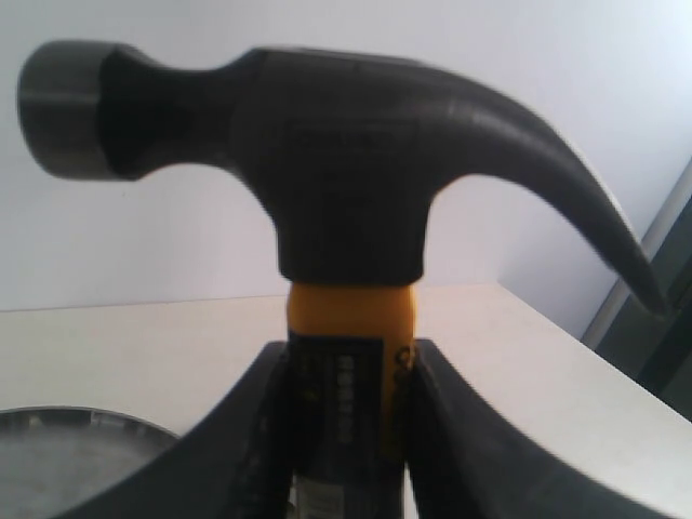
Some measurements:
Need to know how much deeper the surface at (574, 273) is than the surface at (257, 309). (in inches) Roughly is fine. 21
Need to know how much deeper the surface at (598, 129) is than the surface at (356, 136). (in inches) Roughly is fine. 32
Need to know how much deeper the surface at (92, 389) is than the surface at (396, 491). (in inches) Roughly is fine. 13
